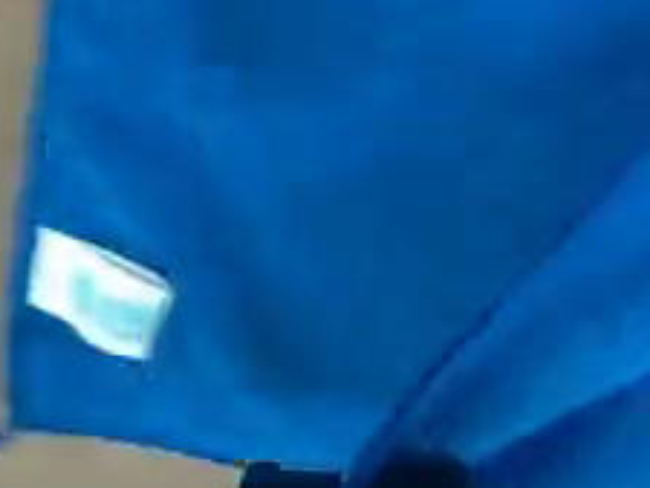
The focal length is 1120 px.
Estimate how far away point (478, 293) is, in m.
0.270
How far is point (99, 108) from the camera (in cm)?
25.5
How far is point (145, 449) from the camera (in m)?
0.293
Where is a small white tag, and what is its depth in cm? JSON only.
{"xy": [114, 301], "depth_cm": 27.5}
